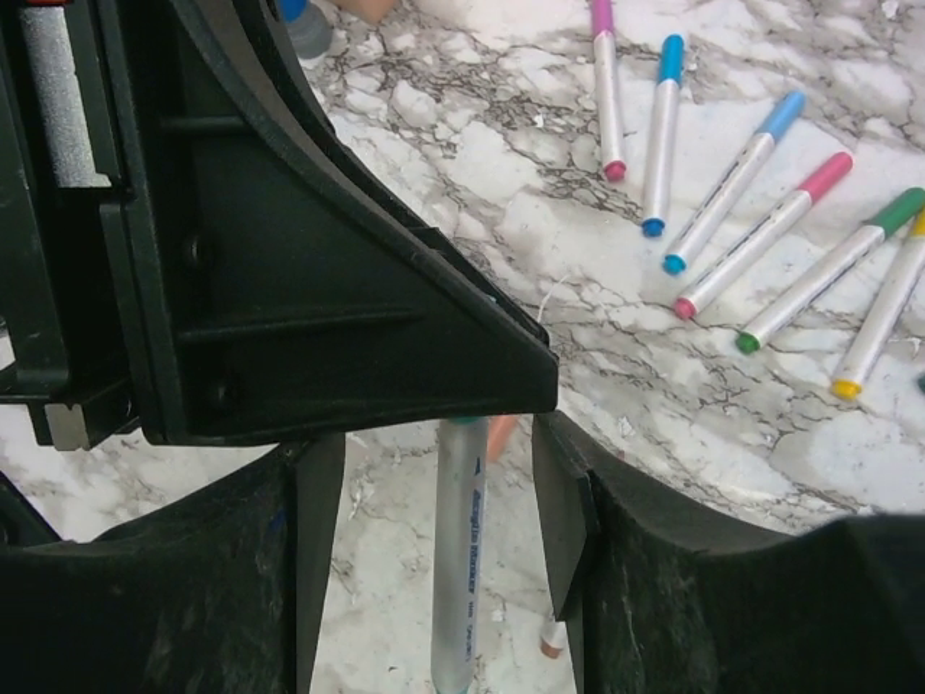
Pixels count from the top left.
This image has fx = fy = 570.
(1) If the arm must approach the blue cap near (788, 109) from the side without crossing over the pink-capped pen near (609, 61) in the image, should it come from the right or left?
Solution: Right
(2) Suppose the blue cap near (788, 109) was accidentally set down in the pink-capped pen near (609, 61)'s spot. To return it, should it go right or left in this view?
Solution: Right
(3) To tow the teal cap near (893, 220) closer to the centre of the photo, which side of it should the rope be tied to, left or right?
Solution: Left
